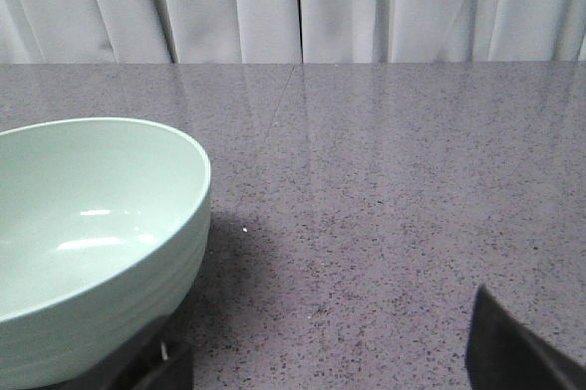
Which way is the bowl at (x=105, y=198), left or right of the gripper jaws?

Left.

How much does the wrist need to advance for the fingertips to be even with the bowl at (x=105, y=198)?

251 millimetres.

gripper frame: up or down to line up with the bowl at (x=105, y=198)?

Down.

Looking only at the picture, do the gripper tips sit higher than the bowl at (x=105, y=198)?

No.

